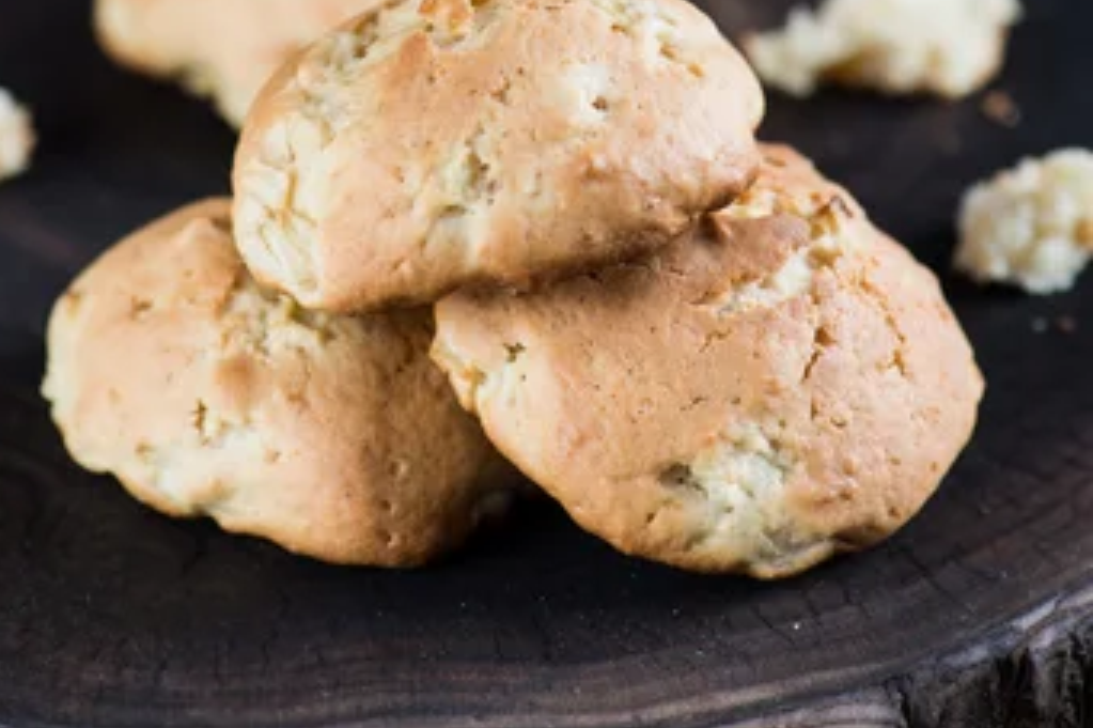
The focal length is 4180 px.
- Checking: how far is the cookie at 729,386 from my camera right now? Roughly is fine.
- Relative to the camera, the cookie at 729,386 sits at a depth of 517 millimetres.
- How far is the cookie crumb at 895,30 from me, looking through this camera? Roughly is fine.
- Measured from the camera, the cookie crumb at 895,30 is 621 millimetres away.
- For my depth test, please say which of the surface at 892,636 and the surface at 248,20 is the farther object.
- Ranking the surface at 892,636 and the surface at 248,20 by depth, the farther comes out as the surface at 248,20.
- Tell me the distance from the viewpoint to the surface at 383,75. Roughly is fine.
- The distance from the camera to the surface at 383,75 is 521 millimetres.
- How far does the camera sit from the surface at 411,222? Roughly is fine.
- In this image, the depth of the surface at 411,222 is roughly 510 millimetres.
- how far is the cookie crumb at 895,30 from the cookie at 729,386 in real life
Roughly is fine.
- The segment joining the cookie at 729,386 and the cookie crumb at 895,30 has a length of 116 millimetres.
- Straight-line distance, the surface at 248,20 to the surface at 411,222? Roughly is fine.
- The 3D distance between the surface at 248,20 and the surface at 411,222 comes to 108 millimetres.
